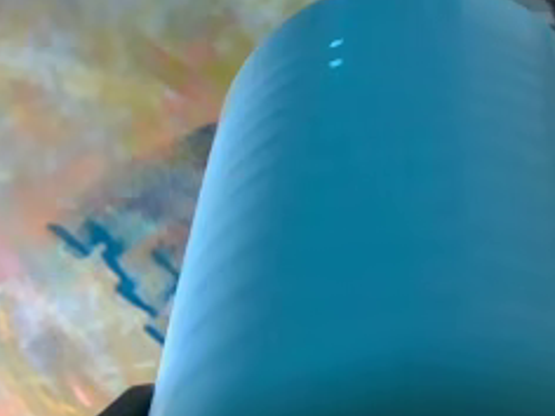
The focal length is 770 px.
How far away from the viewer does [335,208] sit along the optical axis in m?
0.087

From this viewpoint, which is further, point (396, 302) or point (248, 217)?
point (248, 217)

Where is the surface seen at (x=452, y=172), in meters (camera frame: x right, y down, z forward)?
(0.020, -0.004, 0.086)

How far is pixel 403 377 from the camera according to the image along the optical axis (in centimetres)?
7.0

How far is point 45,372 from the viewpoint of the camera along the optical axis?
1.186 m

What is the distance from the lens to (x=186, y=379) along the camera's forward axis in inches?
3.27

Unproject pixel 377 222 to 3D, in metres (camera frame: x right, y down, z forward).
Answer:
(0.011, 0.002, 0.083)

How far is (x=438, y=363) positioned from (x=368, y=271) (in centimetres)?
1.3

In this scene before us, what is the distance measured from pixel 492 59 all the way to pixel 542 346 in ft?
0.151

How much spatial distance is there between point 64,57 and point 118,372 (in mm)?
450

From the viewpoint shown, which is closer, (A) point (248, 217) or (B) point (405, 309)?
(B) point (405, 309)

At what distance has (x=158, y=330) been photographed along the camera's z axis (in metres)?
1.130

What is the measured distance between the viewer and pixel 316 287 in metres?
0.080

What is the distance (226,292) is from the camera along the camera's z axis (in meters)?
0.088

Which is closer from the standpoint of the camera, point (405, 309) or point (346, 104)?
point (405, 309)

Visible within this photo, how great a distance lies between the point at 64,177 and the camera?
1078 millimetres

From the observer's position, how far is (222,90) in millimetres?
998

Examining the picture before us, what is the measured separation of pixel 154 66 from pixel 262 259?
3.110ft

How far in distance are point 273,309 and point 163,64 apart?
952 mm

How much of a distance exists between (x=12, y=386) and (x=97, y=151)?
38.9cm

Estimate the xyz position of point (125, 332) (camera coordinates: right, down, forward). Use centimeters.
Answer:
(-20.3, 17.3, 114.0)
